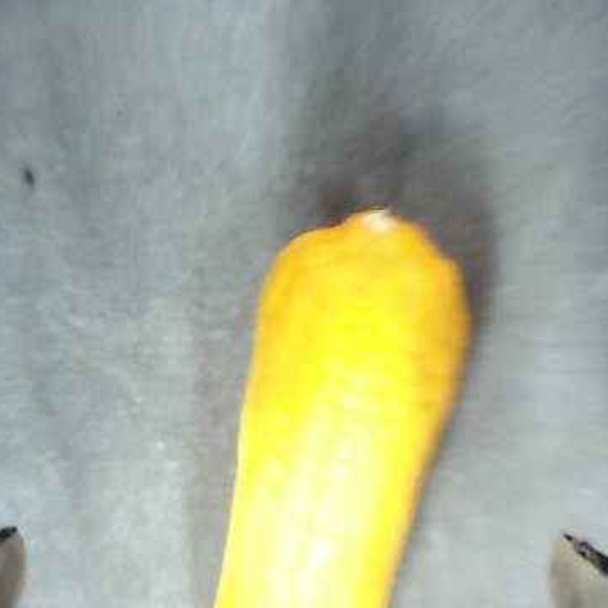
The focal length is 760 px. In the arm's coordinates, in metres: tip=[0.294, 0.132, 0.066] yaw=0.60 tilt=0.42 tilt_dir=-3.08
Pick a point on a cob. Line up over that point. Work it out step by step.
Cob: pixel (332, 488)
Where the gripper would land: (349, 507)
Offset right in the picture ≈ -0.004 m
Offset up in the picture ≈ 0.004 m
Picture right, in the arm's axes = (cos(yaw), sin(yaw)) = (cos(0.60), sin(0.60)) = (0.825, 0.565)
Picture up, in the arm's axes = (-sin(yaw), cos(yaw)) = (-0.565, 0.825)
Move = offset right × picture right + offset up × picture up = -0.004 × (0.825, 0.565) + 0.004 × (-0.565, 0.825) = (-0.006, 0.001) m
Target = tip + move = (0.294, 0.132) + (-0.006, 0.001) = (0.288, 0.133) m
Distance to move = √((-0.006)² + 0.001²) = 0.006 m
Already lined up (within 0.02 m)? 0.006 < 0.02, so yes
